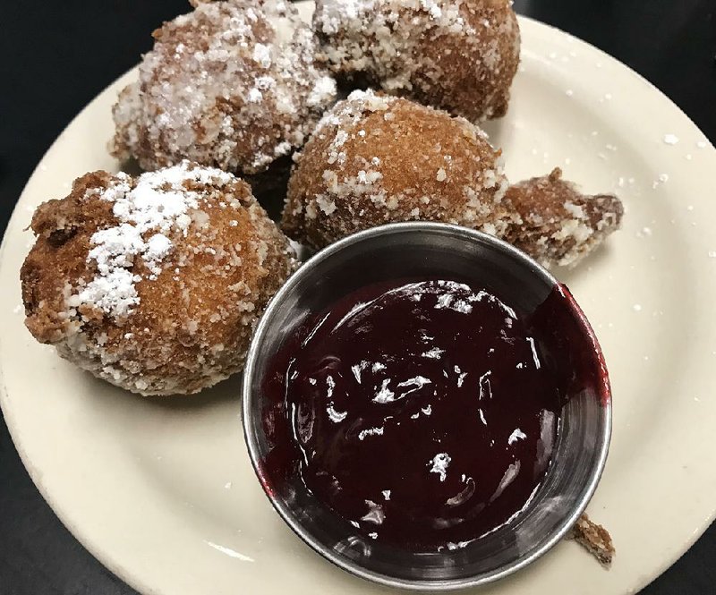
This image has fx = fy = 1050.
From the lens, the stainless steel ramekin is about 19.8 centimetres away.
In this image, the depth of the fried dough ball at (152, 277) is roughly 19.1 centimetres.
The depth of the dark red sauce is 18.1 centimetres.
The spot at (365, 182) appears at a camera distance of 19.5 centimetres.
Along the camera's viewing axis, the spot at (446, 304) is 19.1 centimetres out.
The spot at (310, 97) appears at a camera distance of 21.3 centimetres.
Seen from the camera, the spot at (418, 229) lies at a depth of 19.3 centimetres.
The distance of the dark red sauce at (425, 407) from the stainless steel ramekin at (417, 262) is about 3.1 centimetres.
